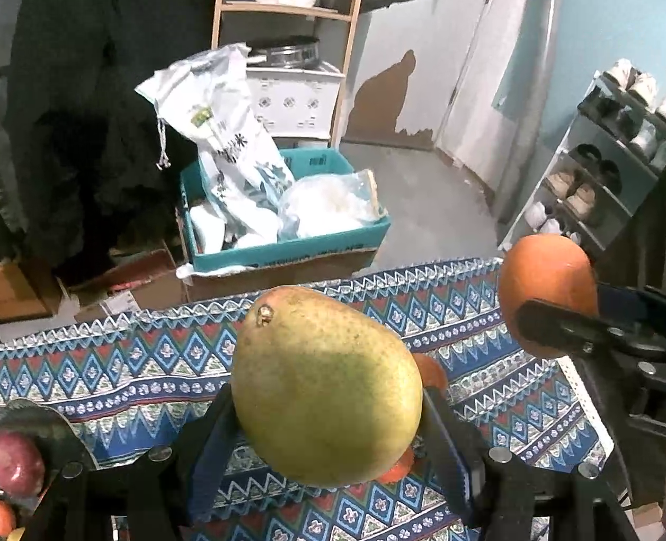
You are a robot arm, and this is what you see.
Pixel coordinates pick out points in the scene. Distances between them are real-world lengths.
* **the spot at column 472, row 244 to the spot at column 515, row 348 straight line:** 895 millimeters
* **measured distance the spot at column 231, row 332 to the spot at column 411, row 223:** 1019 millimeters
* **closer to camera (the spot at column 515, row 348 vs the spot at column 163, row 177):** The spot at column 515, row 348
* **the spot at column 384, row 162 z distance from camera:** 1564 millimeters
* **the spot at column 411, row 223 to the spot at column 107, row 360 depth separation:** 946 millimeters
